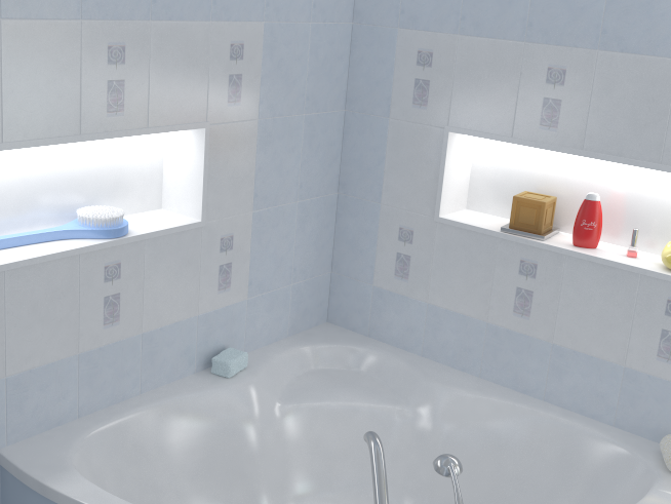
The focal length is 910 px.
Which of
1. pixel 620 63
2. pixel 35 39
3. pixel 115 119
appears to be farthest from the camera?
pixel 620 63

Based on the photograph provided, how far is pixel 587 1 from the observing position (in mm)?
2892

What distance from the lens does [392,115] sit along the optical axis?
3414 millimetres

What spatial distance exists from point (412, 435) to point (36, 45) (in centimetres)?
184

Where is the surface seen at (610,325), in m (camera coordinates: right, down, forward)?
(0.90, 0.24, 3.05)

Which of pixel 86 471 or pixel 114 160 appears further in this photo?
pixel 114 160

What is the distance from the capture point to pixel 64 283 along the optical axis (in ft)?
8.69

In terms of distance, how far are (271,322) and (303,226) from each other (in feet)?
1.28

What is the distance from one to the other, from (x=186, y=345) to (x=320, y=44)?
119cm

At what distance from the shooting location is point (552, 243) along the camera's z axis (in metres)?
3.14

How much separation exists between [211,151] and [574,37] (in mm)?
1231

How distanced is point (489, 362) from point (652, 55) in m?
1.21

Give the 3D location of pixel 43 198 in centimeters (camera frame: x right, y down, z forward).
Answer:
(-89, -16, 275)

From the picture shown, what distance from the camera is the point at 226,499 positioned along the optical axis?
308 cm

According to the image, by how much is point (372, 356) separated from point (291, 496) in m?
0.64

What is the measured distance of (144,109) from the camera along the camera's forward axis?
2729 mm

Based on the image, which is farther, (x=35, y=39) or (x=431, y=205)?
(x=431, y=205)

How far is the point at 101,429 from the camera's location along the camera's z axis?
110 inches

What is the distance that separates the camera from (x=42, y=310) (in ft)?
8.56

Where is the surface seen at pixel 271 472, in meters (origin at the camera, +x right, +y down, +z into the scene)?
(-0.22, 0.76, 3.17)

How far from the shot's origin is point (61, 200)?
2.80 meters

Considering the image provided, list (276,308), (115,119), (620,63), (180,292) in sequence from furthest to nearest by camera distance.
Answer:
(276,308) → (180,292) → (620,63) → (115,119)

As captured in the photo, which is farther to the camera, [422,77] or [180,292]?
[422,77]
